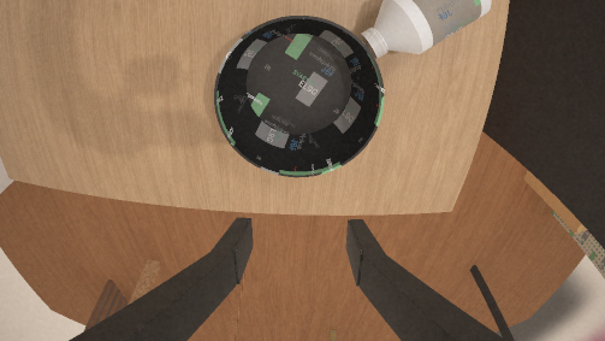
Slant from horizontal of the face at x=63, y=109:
0°
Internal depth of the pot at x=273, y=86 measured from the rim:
6 centimeters
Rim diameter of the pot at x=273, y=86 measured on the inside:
15 centimeters
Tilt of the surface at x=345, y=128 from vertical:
23°
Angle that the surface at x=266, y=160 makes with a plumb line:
5°
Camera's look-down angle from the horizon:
57°
